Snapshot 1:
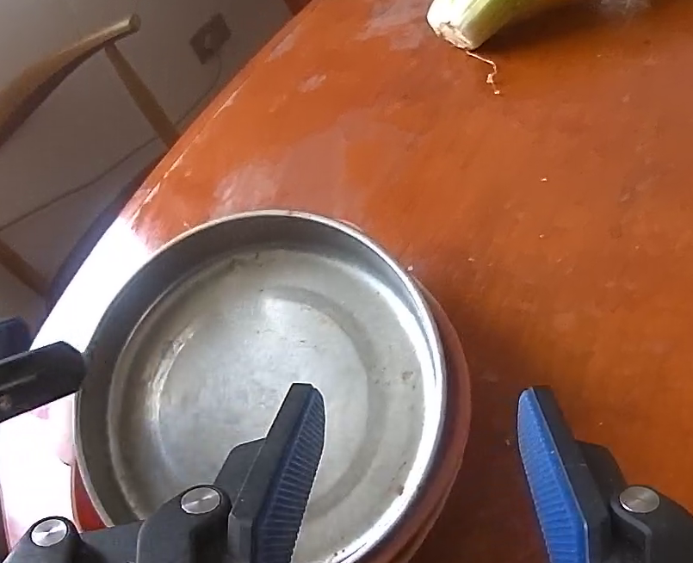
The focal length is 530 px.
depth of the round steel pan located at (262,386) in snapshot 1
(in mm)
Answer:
185
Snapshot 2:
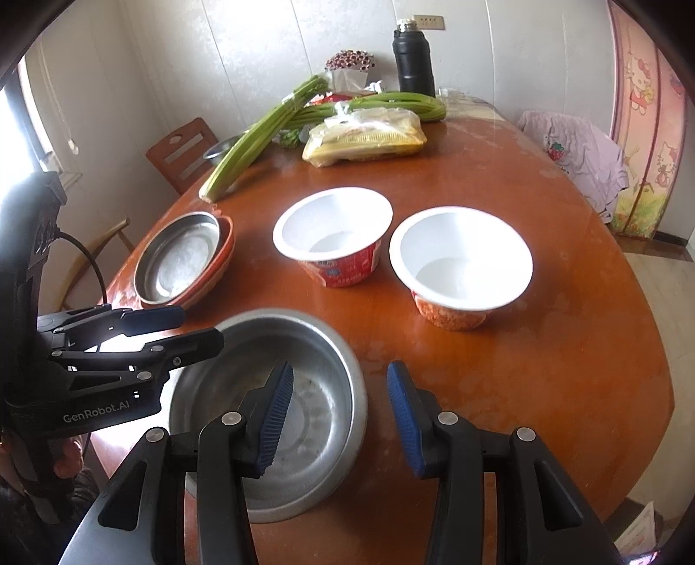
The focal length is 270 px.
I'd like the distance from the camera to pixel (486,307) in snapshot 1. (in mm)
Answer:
208
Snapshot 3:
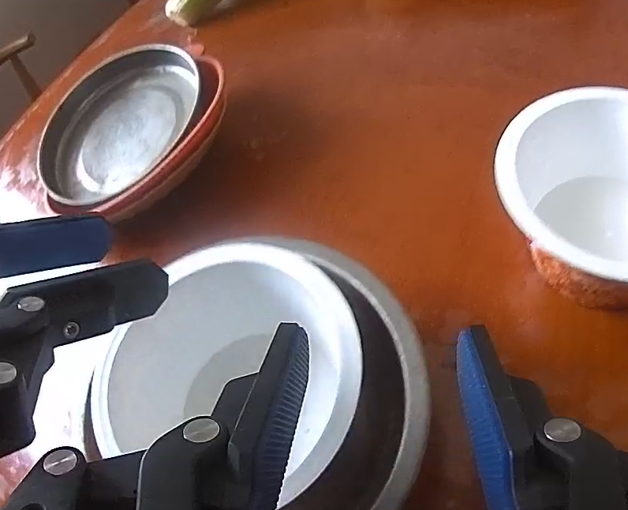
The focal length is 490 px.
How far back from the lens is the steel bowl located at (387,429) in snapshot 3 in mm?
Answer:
149
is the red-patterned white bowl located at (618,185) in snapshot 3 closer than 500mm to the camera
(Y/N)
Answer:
Y
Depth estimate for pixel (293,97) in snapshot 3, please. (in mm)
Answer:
339
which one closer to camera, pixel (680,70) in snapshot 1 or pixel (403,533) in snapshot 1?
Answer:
pixel (403,533) in snapshot 1
